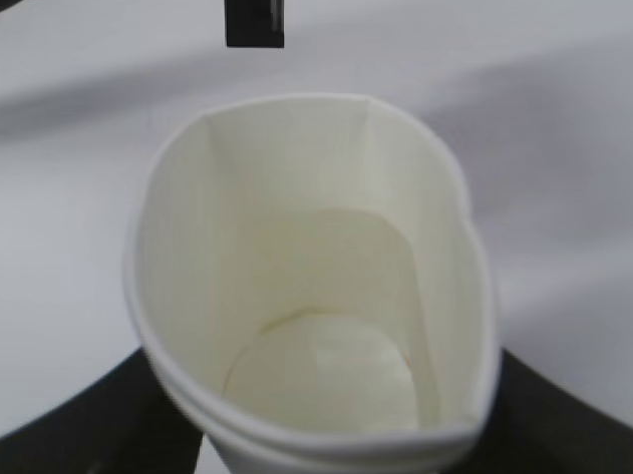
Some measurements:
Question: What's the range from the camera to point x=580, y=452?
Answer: ~0.063 meters

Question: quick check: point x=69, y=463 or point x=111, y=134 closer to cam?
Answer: point x=69, y=463

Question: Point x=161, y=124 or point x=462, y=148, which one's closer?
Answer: point x=462, y=148

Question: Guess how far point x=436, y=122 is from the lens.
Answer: ~0.335 meters

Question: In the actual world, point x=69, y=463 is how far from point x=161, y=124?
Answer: ~0.346 meters

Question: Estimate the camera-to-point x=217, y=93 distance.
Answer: ~0.396 meters

